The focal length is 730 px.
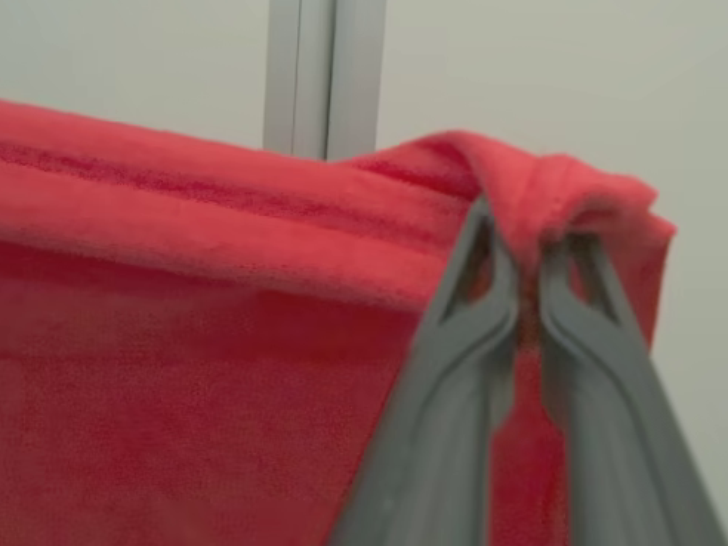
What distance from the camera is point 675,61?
1.294ft

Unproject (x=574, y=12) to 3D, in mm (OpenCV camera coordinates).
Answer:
(123, -156, 406)

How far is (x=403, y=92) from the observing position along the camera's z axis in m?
0.45

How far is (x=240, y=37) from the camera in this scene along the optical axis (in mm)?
468

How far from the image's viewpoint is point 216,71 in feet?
1.56

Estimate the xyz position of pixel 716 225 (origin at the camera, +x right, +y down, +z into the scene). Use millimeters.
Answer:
(209, -26, 404)

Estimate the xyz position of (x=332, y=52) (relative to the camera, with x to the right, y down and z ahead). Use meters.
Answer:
(-0.021, -0.139, 0.458)

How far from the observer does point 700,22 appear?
1.266 ft

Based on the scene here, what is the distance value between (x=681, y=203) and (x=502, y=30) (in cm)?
15.2

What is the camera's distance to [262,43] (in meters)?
0.46

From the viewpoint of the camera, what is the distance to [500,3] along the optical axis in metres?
0.42

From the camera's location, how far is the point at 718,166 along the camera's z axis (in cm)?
39.7

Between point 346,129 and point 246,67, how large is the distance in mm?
75

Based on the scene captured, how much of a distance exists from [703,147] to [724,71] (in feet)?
0.15

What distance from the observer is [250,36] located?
0.47m
